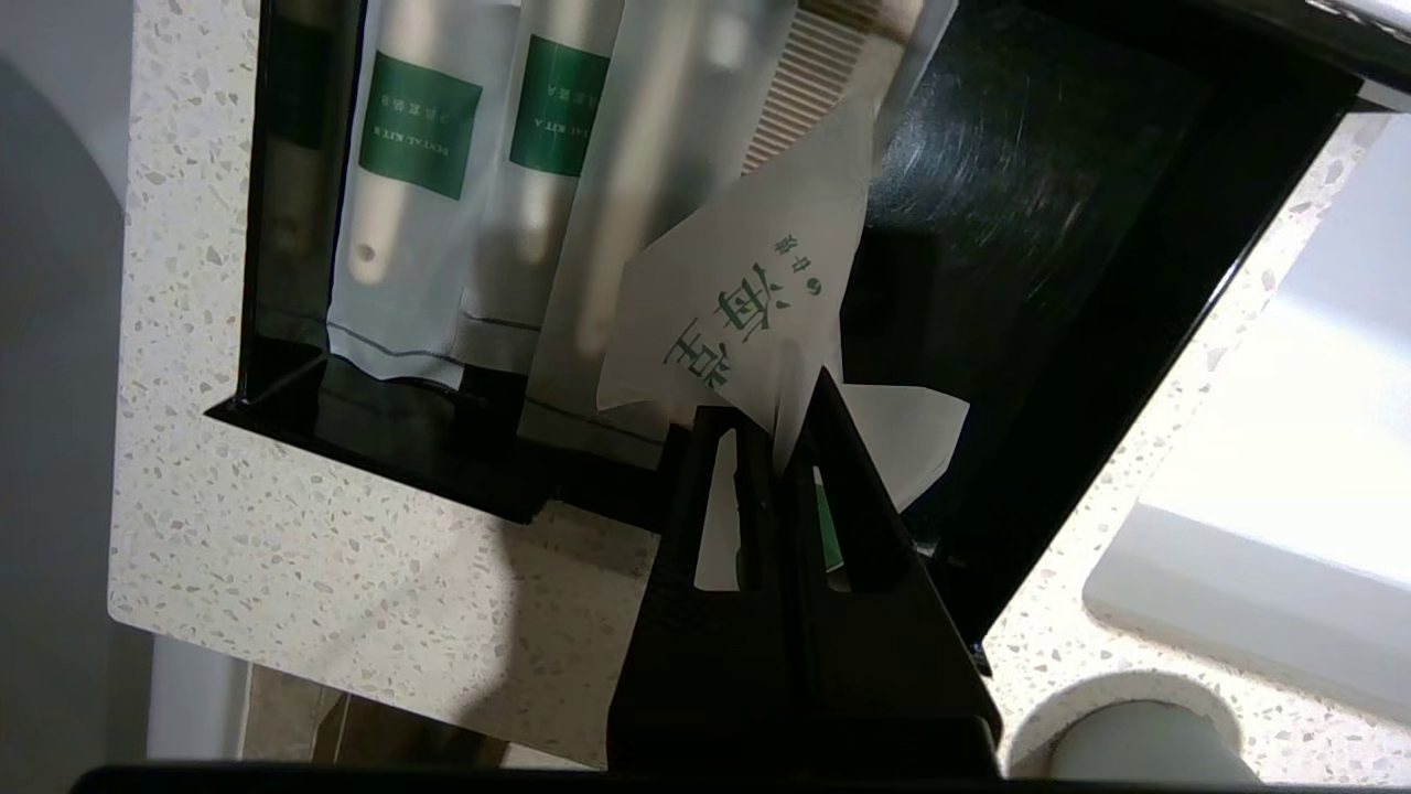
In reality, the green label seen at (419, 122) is 0.025 meters wide.
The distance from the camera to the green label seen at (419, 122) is 0.175 meters.
